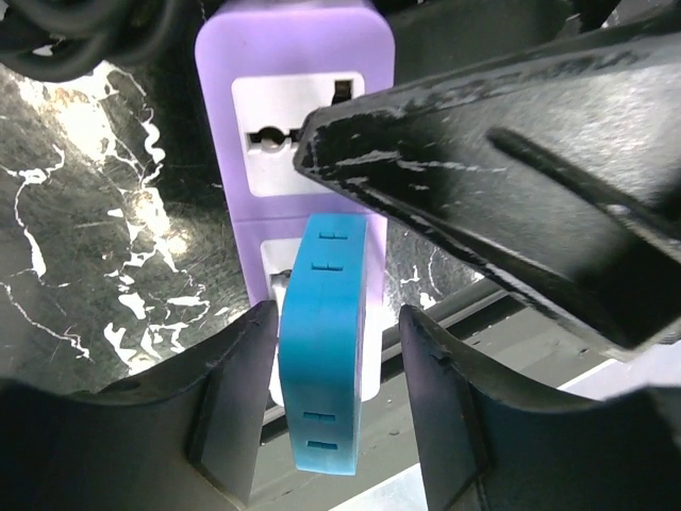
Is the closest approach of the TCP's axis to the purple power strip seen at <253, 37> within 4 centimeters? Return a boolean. false
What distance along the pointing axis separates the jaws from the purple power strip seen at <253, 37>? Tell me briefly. 2.0 centimeters from the fingertips.
